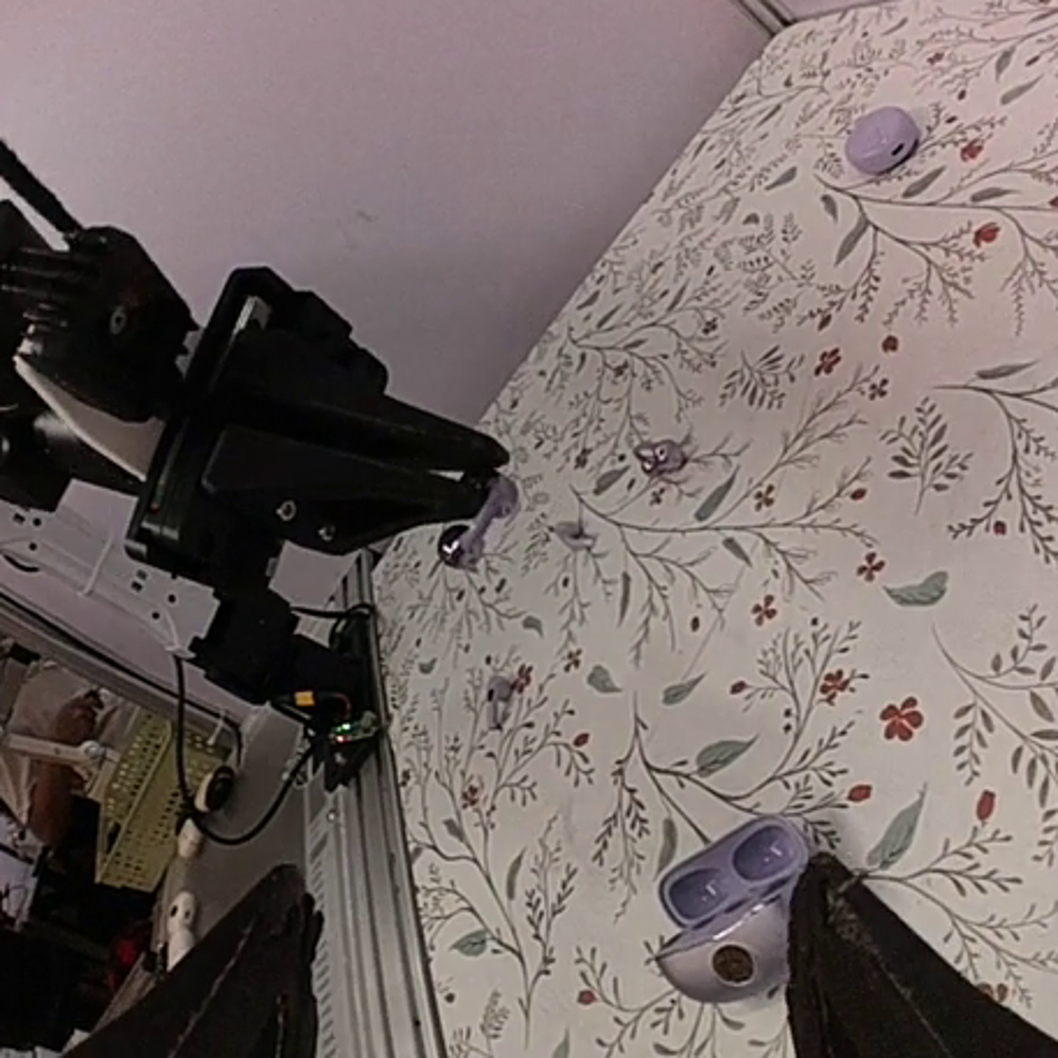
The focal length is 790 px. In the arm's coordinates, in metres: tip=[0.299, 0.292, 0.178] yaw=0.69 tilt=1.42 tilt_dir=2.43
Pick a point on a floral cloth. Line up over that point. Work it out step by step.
Floral cloth: at (936, 605)
Where the gripper would land: (1012, 996)
Gap right in the picture ~ 0.023 m, after correcting for the viewing angle (in raw pixels, the point is left of the landing spot)
Gap up in the picture ~ 0.138 m
Picture right, in the arm's axes = (cos(yaw), sin(yaw)) = (cos(0.69), sin(0.69)) = (0.771, 0.637)
Picture up, in the arm's axes = (-sin(yaw), cos(yaw)) = (-0.637, 0.771)
Move = gap right * picture right + gap up * picture up = 0.023 * (0.771, 0.637) + 0.138 * (-0.637, 0.771) = (-0.070, 0.121) m
Goal = tip + move = (0.299, 0.292) + (-0.070, 0.121) = (0.229, 0.413) m
Length of the move = sqrt((-0.070)**2 + 0.121**2) = 0.140 m
Lined up to begin with (within 0.02 m)? 0.140 >= 0.02, so no
